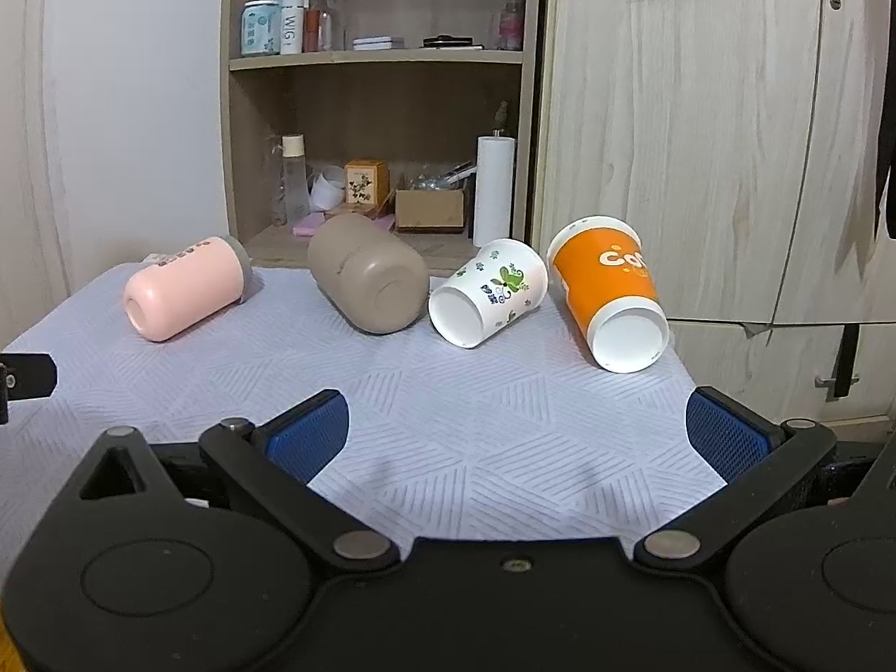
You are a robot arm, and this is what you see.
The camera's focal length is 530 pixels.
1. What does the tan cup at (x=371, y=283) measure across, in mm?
~75 mm.
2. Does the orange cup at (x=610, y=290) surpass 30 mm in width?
Yes.
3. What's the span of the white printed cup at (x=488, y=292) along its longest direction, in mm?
~101 mm.
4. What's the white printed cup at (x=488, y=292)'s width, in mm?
~58 mm.
